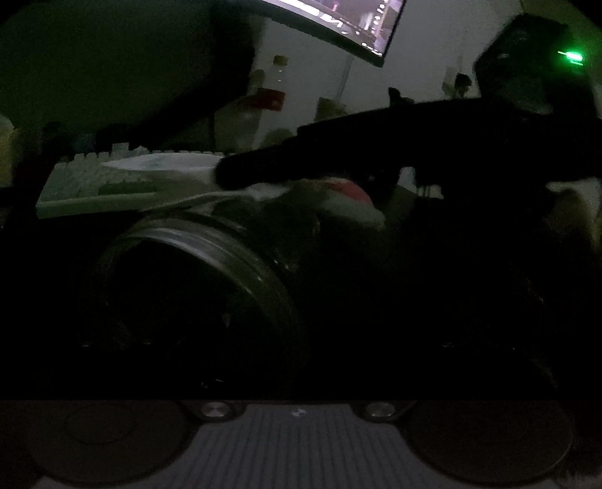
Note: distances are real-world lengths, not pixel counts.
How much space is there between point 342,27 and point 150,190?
34.2 cm

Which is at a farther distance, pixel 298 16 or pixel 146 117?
pixel 146 117

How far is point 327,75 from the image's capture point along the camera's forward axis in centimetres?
61.1

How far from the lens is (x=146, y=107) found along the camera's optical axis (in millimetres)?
427

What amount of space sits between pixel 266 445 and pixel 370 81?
34.43 inches

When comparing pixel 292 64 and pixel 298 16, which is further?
pixel 292 64

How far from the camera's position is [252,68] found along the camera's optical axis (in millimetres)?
506

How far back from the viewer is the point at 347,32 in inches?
12.24

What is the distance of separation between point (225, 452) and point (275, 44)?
2.221 feet

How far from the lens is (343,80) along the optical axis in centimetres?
64.4

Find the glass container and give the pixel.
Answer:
(211, 271)

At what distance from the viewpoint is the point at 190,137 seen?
50.4 cm

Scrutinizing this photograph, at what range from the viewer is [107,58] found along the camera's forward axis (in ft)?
1.052

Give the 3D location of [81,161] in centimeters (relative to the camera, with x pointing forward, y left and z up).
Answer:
(26.2, 27.6, 11.9)

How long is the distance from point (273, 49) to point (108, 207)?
504 mm

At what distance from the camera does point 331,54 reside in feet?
1.891

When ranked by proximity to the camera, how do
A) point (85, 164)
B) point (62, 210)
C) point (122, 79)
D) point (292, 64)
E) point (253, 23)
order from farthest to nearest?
point (292, 64)
point (253, 23)
point (122, 79)
point (85, 164)
point (62, 210)

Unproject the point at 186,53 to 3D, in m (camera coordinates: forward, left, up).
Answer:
(0.406, 0.215, 0.390)
